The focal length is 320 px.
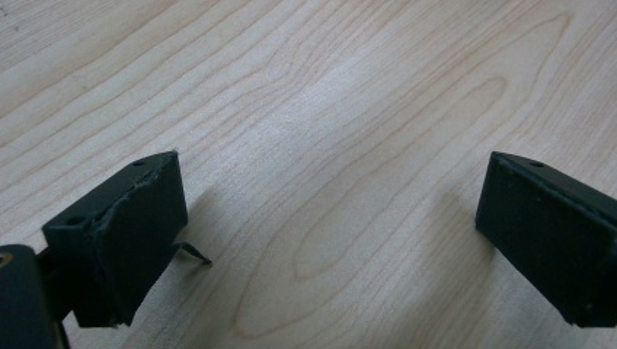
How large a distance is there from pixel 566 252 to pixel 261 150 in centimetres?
8.4

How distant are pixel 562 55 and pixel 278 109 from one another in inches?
4.48

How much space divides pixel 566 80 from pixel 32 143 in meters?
0.194

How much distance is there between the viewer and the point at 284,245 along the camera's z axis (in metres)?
0.094

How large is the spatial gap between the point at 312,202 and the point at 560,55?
0.116 m

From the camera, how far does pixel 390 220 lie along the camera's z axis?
97mm

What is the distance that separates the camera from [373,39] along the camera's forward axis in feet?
0.413

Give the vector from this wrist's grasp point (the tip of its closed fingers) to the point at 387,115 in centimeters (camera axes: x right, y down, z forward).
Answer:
(1.8, -2.3, 0.0)

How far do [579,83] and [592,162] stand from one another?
3.4cm

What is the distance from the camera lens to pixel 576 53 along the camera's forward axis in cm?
12.4

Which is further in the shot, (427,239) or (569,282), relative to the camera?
(427,239)

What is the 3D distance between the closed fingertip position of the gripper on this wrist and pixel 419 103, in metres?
0.041

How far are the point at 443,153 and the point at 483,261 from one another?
0.036 meters

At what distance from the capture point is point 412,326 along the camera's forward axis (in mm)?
86

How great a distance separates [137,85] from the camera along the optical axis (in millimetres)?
116

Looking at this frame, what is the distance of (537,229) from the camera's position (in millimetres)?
68

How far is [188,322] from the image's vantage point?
86 millimetres

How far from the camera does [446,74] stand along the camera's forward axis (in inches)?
4.69

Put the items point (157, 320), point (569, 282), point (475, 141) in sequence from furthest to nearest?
point (475, 141) > point (157, 320) > point (569, 282)

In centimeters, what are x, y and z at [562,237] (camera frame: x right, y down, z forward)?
(5.1, 1.3, 6.3)

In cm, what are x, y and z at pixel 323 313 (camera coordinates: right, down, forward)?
(0.4, 3.8, 8.7)

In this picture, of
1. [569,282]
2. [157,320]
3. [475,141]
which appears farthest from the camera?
[475,141]

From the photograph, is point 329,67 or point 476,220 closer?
point 476,220

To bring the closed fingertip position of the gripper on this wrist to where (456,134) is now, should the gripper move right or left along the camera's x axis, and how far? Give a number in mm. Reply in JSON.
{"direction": "right", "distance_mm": 41}

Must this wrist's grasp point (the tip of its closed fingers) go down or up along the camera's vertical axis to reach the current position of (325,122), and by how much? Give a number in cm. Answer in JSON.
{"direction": "up", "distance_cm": 2.0}

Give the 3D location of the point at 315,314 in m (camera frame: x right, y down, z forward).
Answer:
(0.002, 0.039, 0.087)

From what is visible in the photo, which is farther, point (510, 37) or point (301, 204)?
point (510, 37)
